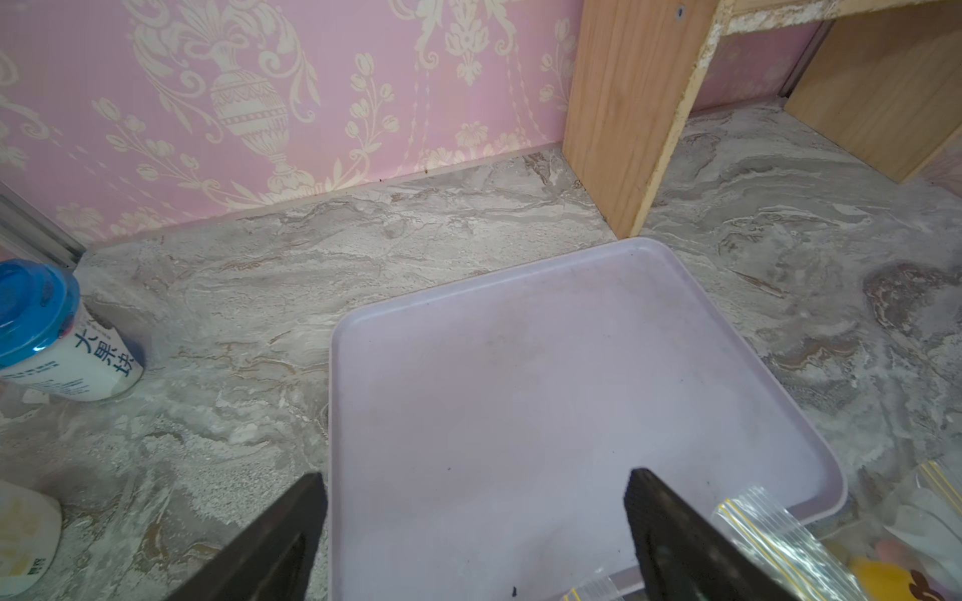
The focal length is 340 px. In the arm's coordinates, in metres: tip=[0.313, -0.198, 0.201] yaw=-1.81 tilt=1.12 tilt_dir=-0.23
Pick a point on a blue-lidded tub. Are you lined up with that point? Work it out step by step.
Blue-lidded tub: at (78, 361)
Where the gripper would land if lowered straight down: (483, 537)
Error right in the image ≈ -0.341 m
Error up in the image ≈ 0.115 m
Image right, in the arm's axes = (cos(yaw), sin(yaw)) = (cos(-1.81), sin(-1.81)) = (-0.237, -0.972)
Image up, in the arm's axes = (-sin(yaw), cos(yaw)) = (0.972, -0.237)
Move = error right × image right + error up × image up = -0.341 × (-0.237, -0.972) + 0.115 × (0.972, -0.237) = (0.193, 0.304) m
Goal = tip + move = (0.313, -0.198) + (0.193, 0.304) = (0.506, 0.106) m
Length of the move = √(0.193² + 0.304²) = 0.360 m
Lined up (within 0.02 m)? 0.360 ≥ 0.02, so no
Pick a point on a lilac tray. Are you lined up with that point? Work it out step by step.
Lilac tray: at (526, 380)
Where the gripper would land if lowered straight down: (483, 537)
Error right in the image ≈ 0.042 m
Error up in the image ≈ 0.112 m
Image right, in the arm's axes = (cos(yaw), sin(yaw)) = (cos(-1.81), sin(-1.81)) = (-0.237, -0.972)
Image up, in the arm's axes = (-sin(yaw), cos(yaw)) = (0.972, -0.237)
Move = error right × image right + error up × image up = 0.042 × (-0.237, -0.972) + 0.112 × (0.972, -0.237) = (0.099, -0.067) m
Goal = tip + move = (0.313, -0.198) + (0.099, -0.067) = (0.412, -0.265) m
Length of the move = √(0.099² + (-0.067)²) = 0.120 m
Lined up (within 0.02 m)? 0.120 ≥ 0.02, so no
